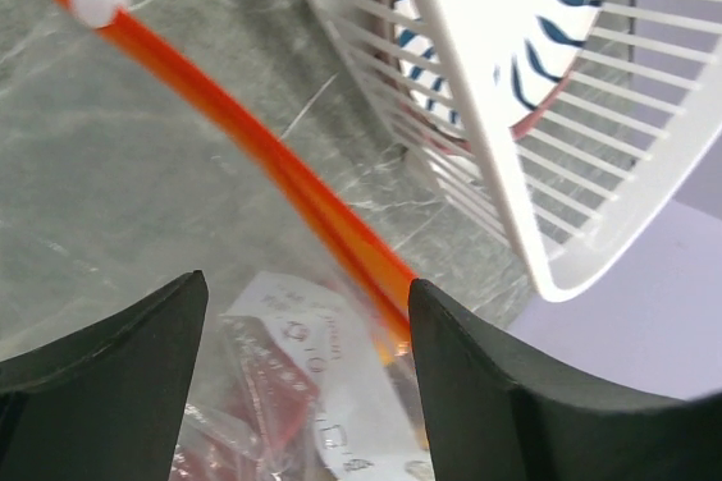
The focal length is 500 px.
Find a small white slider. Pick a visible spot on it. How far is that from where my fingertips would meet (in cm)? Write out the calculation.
Where the fingertips would meet: pixel (306, 286), depth: about 14.9 cm
Small white slider: pixel (95, 0), depth: about 22.9 cm
Ahead = object depth - fingertip depth = 22.9 - 14.9 = 8.0 cm
Right of the fingertips: about -10.0 cm
Down from the fingertips: about -12.2 cm
Distance = sqrt(ahead^2 + right^2 + down^2) = sqrt(8.0^2 + (-10.0)^2 + (-12.2)^2) = 17.7 cm
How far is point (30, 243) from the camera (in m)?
0.272
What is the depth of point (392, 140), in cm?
40.8
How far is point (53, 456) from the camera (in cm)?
6.9
